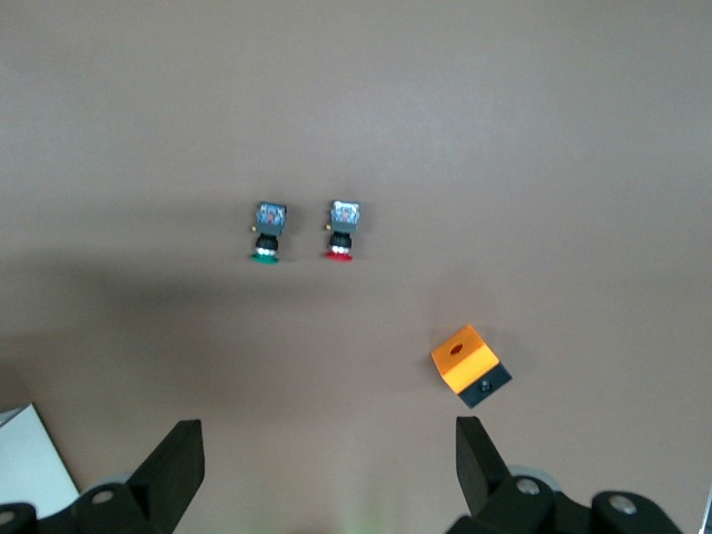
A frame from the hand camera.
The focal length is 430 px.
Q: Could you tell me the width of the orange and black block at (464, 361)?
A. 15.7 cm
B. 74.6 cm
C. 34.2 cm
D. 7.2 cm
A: D
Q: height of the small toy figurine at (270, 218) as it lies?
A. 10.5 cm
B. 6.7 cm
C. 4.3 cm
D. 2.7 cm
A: D
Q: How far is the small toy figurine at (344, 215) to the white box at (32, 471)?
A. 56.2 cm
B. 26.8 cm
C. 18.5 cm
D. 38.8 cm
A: A
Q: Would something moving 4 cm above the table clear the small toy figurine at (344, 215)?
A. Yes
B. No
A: A
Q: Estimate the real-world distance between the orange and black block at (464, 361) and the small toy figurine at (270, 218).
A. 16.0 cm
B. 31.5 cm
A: B
